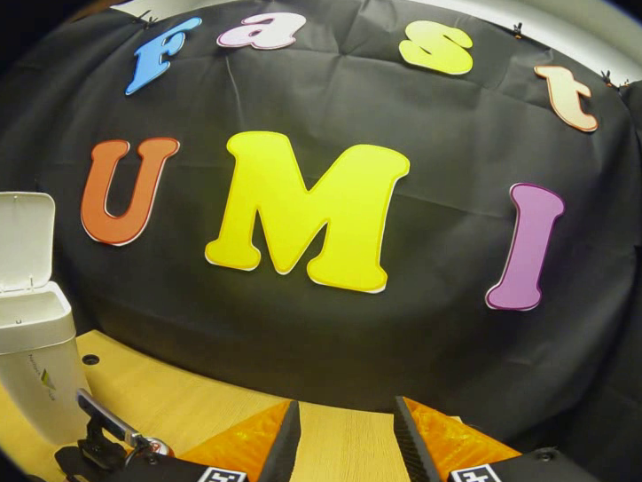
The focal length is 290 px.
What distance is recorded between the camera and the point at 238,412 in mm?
518

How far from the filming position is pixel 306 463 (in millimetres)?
377

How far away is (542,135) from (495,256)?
396 millimetres

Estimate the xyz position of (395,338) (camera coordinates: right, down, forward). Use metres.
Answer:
(0.151, 0.224, 0.529)

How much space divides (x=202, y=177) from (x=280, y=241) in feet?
0.821

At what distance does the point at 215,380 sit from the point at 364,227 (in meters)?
0.584

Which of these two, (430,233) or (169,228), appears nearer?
(430,233)

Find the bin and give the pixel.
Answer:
[33, 351]

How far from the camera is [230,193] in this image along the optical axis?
558 millimetres

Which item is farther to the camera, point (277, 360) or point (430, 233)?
point (277, 360)

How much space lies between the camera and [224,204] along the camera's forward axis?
562mm

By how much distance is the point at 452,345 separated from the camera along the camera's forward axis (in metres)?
0.520

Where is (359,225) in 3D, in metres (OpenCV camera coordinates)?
(0.072, -0.033, 0.526)

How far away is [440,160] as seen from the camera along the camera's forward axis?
0.521 metres

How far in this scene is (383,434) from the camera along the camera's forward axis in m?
0.493

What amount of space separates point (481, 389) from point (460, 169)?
59.4 cm

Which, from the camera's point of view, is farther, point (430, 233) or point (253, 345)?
point (253, 345)

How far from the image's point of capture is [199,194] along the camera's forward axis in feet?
1.879
